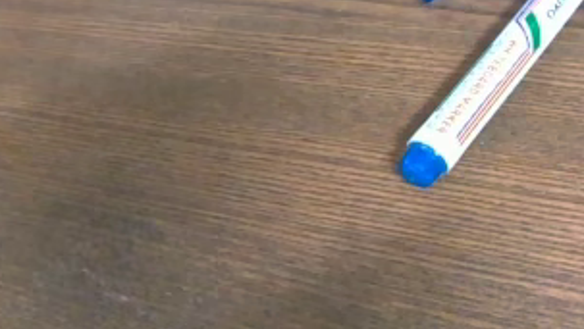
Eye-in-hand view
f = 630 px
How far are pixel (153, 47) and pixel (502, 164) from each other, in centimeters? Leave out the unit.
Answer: 14.7
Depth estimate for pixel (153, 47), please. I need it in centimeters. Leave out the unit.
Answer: 26.2
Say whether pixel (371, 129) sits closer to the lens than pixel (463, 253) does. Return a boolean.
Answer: False
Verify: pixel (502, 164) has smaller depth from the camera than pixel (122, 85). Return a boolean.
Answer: True
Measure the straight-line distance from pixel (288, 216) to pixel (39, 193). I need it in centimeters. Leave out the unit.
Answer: 9.7
